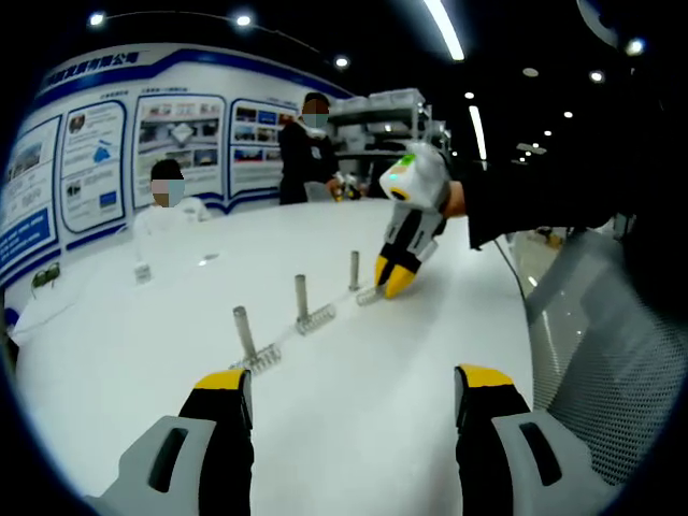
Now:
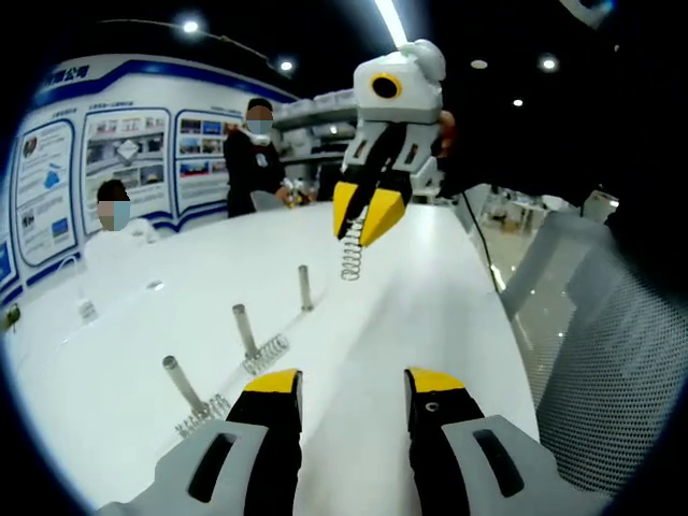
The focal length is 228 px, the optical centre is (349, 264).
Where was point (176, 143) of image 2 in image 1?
[231, 129]
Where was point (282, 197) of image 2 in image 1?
[331, 189]
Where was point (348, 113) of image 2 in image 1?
[403, 113]
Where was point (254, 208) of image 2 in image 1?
[306, 198]
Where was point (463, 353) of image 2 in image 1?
[481, 342]
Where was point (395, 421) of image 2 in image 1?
[414, 383]
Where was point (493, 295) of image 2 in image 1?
[519, 301]
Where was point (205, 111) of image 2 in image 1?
[261, 101]
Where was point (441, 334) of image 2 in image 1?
[465, 324]
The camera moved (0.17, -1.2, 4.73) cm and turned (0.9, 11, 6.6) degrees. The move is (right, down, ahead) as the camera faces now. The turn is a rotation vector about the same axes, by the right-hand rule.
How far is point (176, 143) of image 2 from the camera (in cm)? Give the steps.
In image 1: (231, 129)
Lens distortion: too large to triangulate
Depth ≈ 145.2 cm
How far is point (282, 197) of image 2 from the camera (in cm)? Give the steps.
In image 1: (331, 189)
Lens distortion: small
With the camera's turn undone = (331, 189) rotated by (-0.9, -11, -6.6) degrees = (277, 195)
Shift in x = 277 - 282 = -5 px, too small to triangulate
Depth ≈ 141.7 cm
